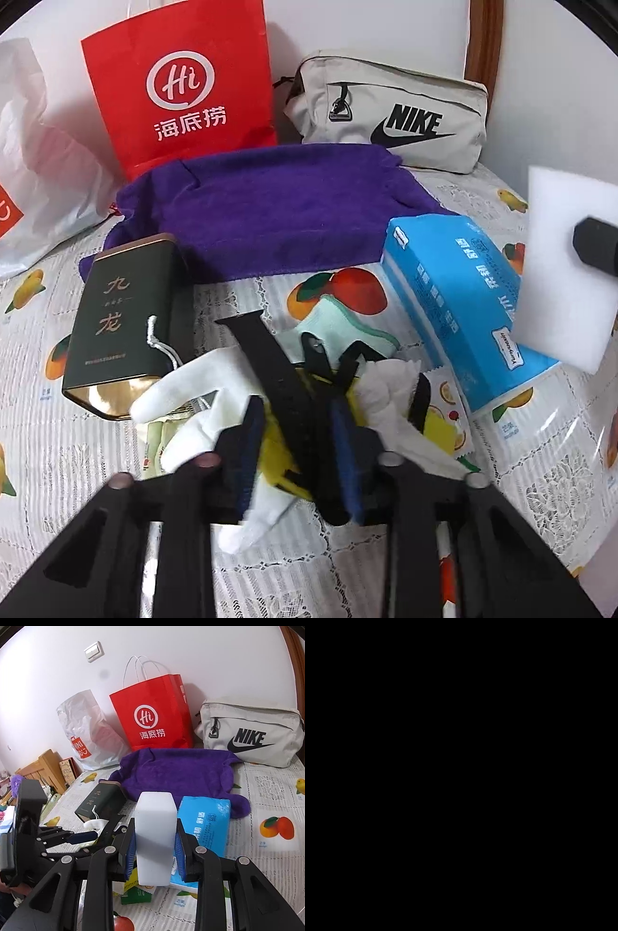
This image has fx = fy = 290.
**Find the distance between the black strap near (274, 365) and the camera.**
13.4 cm

**What's the distance from my viewpoint to the white glove near (225, 376)?**
13.6 cm

**depth of the spot at pixel (412, 122)**
34.7 cm

